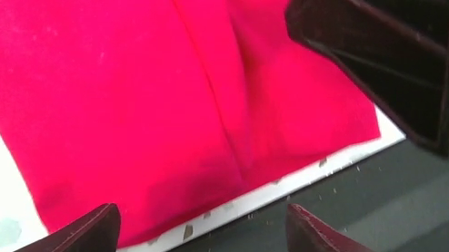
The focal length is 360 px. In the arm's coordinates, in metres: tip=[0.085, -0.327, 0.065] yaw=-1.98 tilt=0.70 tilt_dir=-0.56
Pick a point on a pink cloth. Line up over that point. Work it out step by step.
Pink cloth: at (143, 80)
Where the gripper would land: (193, 188)
Offset right in the image ~ -0.026 m
Offset up in the image ~ 0.056 m
Image right, in the arm's axes = (cos(yaw), sin(yaw)) = (cos(-1.98), sin(-1.98)) = (-0.398, -0.917)
Image up, in the arm's axes = (-sin(yaw), cos(yaw)) = (0.917, -0.398)
Move = offset right * image right + offset up * image up = -0.026 * (-0.398, -0.917) + 0.056 * (0.917, -0.398) = (0.062, 0.002) m
Target = tip + move = (0.085, -0.327) + (0.062, 0.002) = (0.147, -0.325) m
Distance to move = sqrt(0.062**2 + 0.002**2) = 0.062 m
Already lined up (within 0.02 m)? 0.062 >= 0.02, so no
